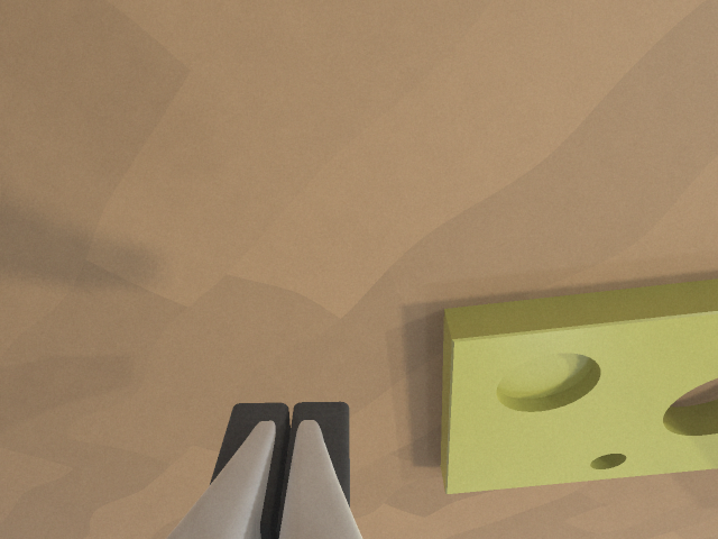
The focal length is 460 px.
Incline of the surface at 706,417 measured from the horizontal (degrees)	90
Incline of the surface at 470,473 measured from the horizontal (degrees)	0
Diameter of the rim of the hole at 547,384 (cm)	2.7
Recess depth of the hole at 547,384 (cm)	0.4
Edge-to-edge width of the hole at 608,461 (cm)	1.2
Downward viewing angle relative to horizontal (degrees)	48
